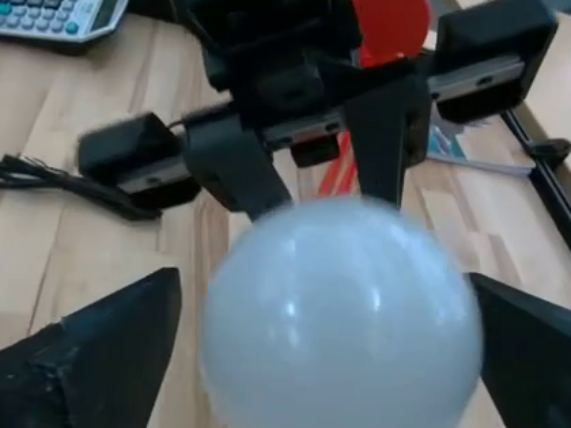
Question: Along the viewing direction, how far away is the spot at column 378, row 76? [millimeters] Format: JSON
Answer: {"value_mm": 168}

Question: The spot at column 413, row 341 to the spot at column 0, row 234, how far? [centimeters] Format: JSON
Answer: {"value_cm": 33.5}

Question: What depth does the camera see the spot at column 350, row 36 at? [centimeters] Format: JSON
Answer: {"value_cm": 16.6}

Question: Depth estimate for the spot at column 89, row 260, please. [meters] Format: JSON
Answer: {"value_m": 0.330}

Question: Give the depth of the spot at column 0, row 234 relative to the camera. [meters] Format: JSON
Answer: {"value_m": 0.321}

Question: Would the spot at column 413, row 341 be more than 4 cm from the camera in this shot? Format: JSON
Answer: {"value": true}

